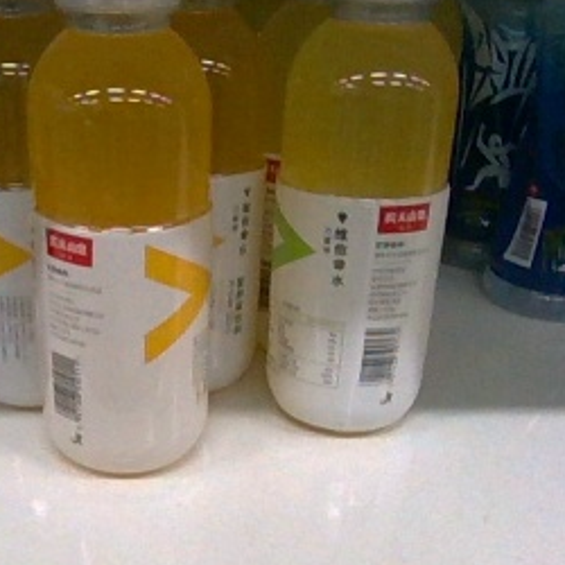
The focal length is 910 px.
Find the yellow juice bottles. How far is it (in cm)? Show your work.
Position in the image: (120, 209)
Endpoints: (35, 209), (211, 209)
Size in pixels = 211 − 35 = 176 px
Real size ≈ 5.9 cm
Depth = focal length × real size ÷ size in pixels = 910 × 5.9 ÷ 176 = 30.5 cm
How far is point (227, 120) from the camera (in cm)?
33.2
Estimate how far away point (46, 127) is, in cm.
29.3
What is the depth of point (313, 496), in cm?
33.9
